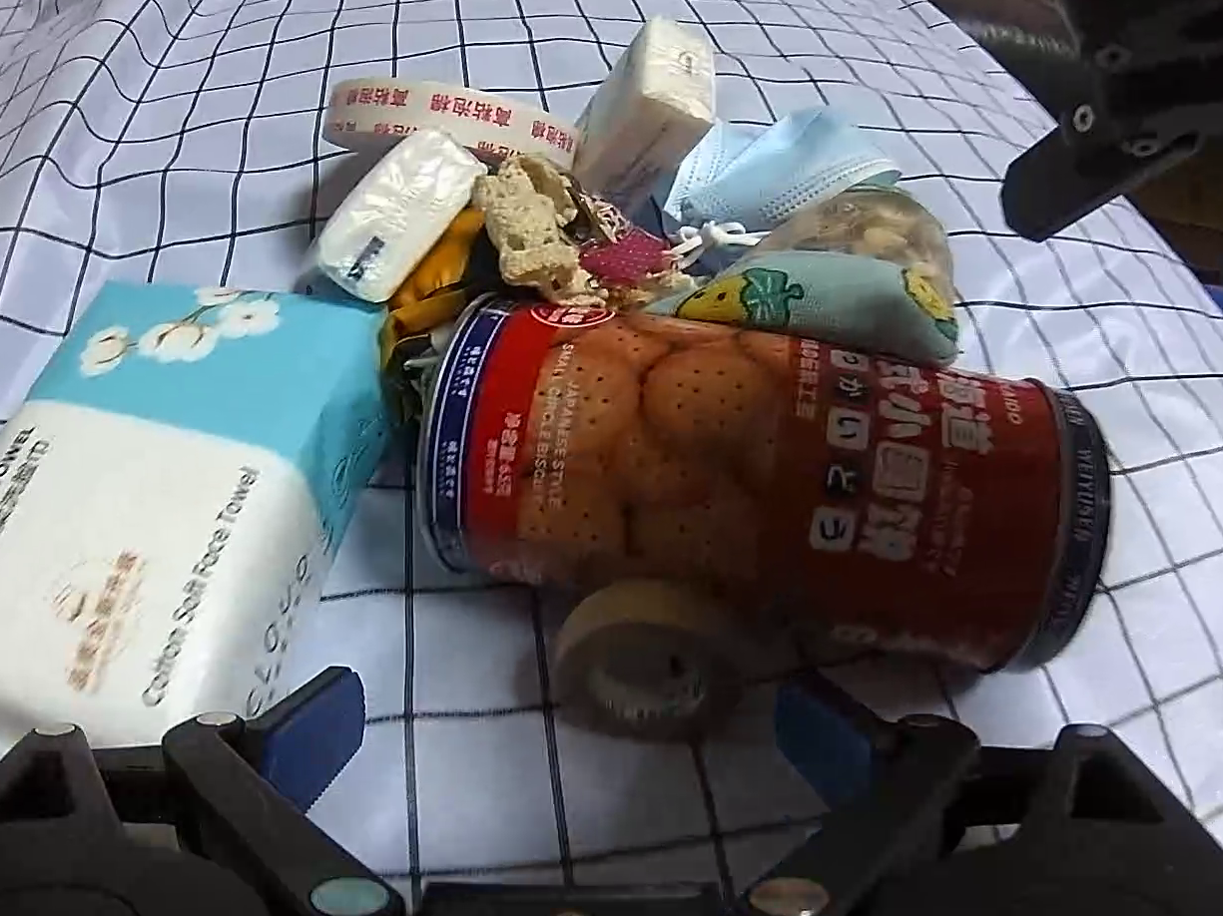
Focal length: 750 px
true width of the biscuit can @ (757, 494) - 6.0 centimetres
the biscuit can @ (757, 494) depth value - 14.2 centimetres
